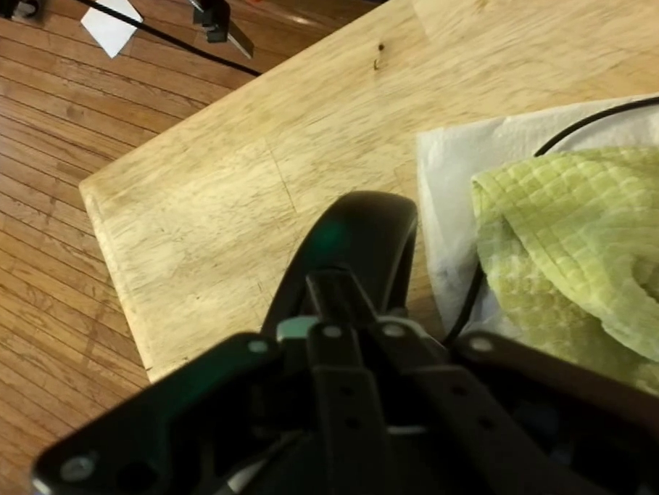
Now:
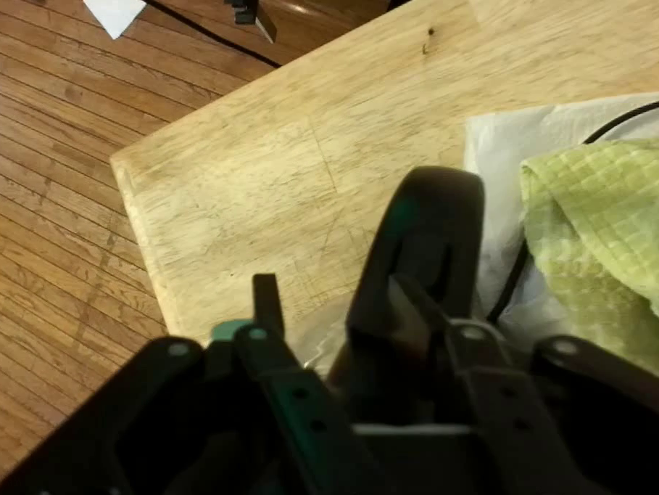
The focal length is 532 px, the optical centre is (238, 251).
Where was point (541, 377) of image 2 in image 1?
on the gripper
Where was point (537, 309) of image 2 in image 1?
[493, 327]
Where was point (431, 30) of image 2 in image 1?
[381, 46]
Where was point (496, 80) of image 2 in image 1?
[447, 94]
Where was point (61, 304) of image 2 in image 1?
[70, 321]
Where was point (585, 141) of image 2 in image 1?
[536, 152]
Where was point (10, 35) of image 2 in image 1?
[13, 59]
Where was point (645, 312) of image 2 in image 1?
[598, 329]
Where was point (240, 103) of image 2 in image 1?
[199, 126]
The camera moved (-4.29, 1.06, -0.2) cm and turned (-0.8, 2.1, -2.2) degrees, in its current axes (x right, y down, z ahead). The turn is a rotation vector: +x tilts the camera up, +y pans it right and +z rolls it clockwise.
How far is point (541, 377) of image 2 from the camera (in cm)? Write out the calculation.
In image 1: it moves with the camera, so can't triangulate
Depth ≈ 11.7 cm
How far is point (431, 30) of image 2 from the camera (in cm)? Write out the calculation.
In image 1: (381, 46)
Lens distortion: small
Without the rotation = (381, 46) rotated by (0.8, -2.1, 2.2) degrees = (369, 45)
Shift in x = 369 − 431 = -62 px
Pixels from centre = 369 − 238 = 131 px
Depth = (focal length × move right − pixels from centre × move ahead) ÷ shift = (532 × (-4.29) − 131 × (-0.2)) ÷ (-62) = (-2282.28 − (-26.2)) ÷ (-62) = -2256.08 ÷ (-62) = 36.4 cm
